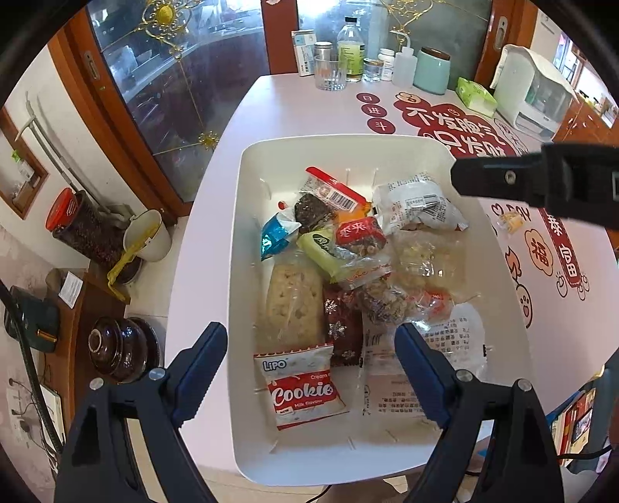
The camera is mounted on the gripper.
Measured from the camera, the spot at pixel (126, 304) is 0.966 m away.
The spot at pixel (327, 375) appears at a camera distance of 0.178 m.
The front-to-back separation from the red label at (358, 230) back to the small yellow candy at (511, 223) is 0.058 m.
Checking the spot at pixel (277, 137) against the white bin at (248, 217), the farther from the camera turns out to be the spot at pixel (277, 137).
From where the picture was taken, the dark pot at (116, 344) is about 0.624 m away.
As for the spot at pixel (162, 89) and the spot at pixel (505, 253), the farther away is the spot at pixel (162, 89).
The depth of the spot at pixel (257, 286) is 0.220 m.
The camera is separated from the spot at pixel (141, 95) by 0.542 m.
